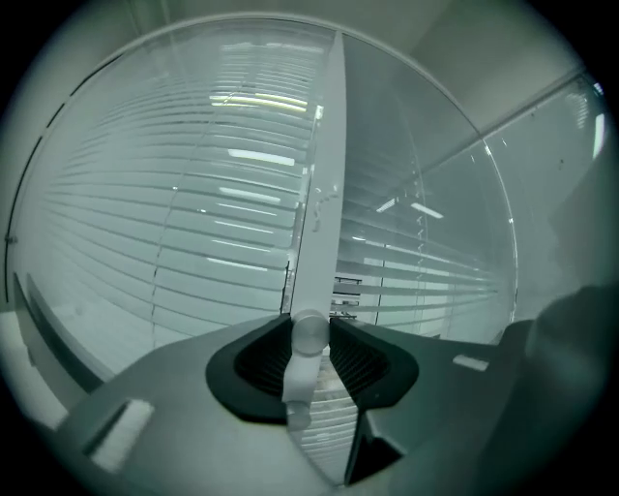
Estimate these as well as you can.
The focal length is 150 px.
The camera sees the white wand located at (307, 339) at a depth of 106 mm.
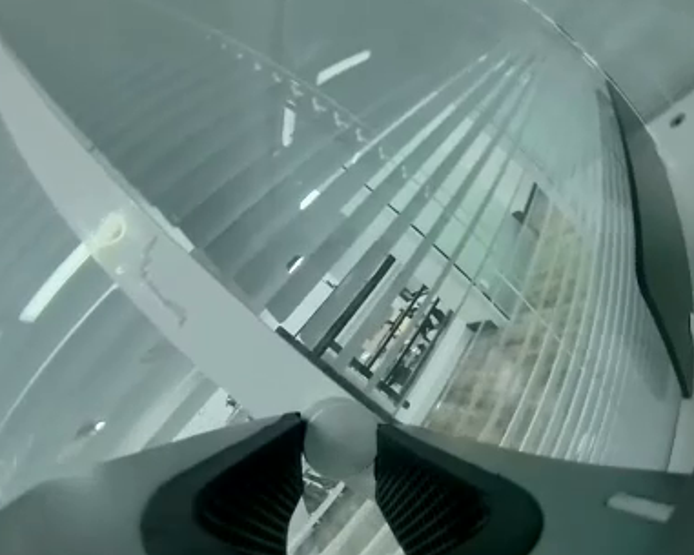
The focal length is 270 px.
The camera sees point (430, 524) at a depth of 59 mm.
